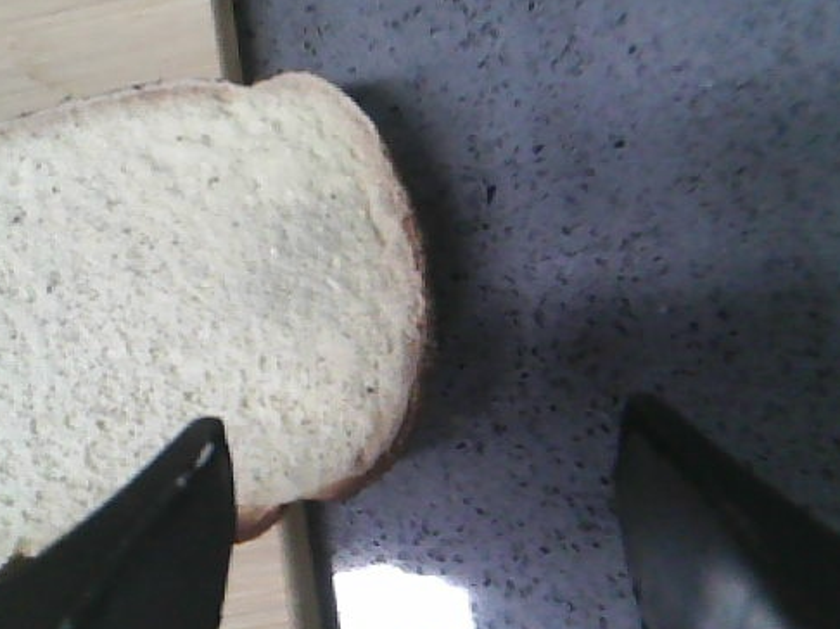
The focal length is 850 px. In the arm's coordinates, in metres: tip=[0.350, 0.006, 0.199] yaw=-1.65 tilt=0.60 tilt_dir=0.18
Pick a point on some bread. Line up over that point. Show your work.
Bread: at (101, 272)
Going straight down, the gripper lands at: (506, 452)
Offset right in the image ≈ -0.090 m
Offset up in the image ≈ 0.043 m
Image right, in the arm's axes = (cos(yaw), sin(yaw)) = (cos(-1.65), sin(-1.65)) = (-0.079, -0.997)
Image up, in the arm's axes = (-sin(yaw), cos(yaw)) = (0.997, -0.079)
Move = offset right × image right + offset up × image up = -0.090 × (-0.079, -0.997) + 0.043 × (0.997, -0.079) = (0.050, 0.086) m
New position = tip + move = (0.350, 0.006) + (0.050, 0.086) = (0.400, 0.092) m
Distance to move = √(0.050² + 0.086²) = 0.099 m
Lined up before the move (within 0.02 m)? 0.099 ≥ 0.02, so no
